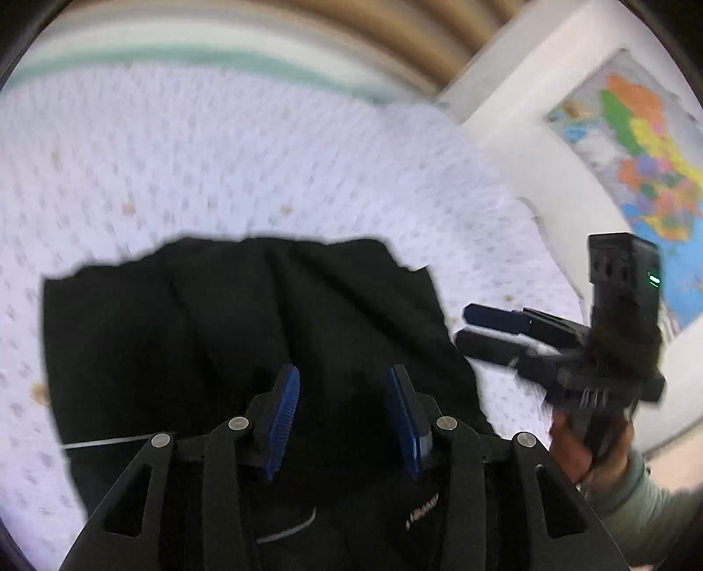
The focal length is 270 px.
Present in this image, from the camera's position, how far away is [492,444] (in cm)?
6.7

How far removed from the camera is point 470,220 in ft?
2.042

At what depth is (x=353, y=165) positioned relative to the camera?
53.4 cm

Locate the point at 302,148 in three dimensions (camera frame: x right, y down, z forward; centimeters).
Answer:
(-9.3, -28.6, 47.4)

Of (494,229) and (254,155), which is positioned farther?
(494,229)

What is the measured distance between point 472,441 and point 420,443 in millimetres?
16

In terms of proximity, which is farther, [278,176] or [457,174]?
[457,174]

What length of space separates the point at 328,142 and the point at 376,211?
0.196m

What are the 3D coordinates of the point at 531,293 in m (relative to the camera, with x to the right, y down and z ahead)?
(0.441, -0.002, 0.550)

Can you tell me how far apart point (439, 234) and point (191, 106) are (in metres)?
0.590

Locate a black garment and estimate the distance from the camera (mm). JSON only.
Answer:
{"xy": [246, 333], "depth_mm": 207}

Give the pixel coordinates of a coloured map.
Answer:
(636, 153)

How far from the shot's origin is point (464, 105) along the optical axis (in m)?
0.724

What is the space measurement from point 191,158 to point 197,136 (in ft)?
0.194

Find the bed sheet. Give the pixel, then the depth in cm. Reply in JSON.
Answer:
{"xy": [219, 167], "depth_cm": 35.4}

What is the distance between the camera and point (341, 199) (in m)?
0.474

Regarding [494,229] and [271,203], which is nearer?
[271,203]

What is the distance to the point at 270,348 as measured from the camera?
0.209 meters

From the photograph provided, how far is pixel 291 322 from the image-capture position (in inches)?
8.88

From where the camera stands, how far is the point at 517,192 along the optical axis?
2.673 feet
